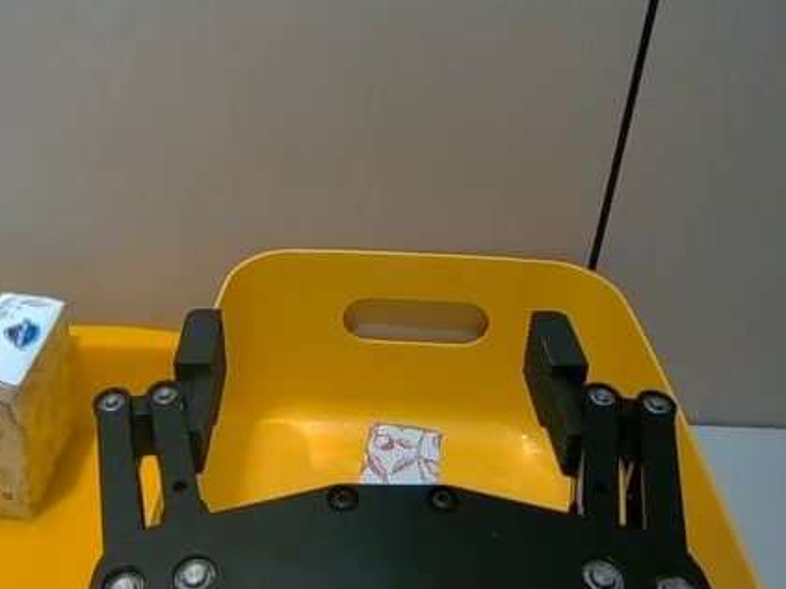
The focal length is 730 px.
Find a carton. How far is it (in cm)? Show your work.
Pixel: (404, 448)
Opposite edges: (363, 454), (439, 454)
Size in the image = 439 - 363 = 76 px
Actual size ≈ 3.6 cm
Distance = focal length * actual size / size in the image = 730 * 3.6 / 76 = 34.6 cm
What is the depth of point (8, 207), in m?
0.389
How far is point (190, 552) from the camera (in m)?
0.114
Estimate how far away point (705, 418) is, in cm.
44.3
